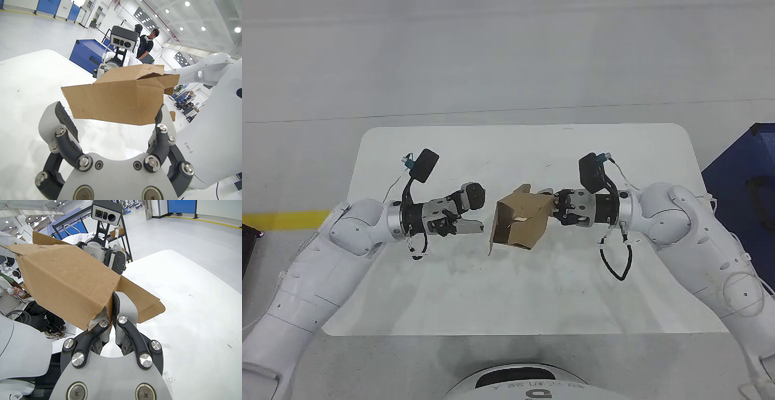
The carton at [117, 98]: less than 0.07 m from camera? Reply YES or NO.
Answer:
NO
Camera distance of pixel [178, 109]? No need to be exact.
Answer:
5.4 m
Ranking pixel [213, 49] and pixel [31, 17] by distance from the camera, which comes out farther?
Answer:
pixel [213, 49]
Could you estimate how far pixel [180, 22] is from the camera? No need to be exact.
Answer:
4.4 m
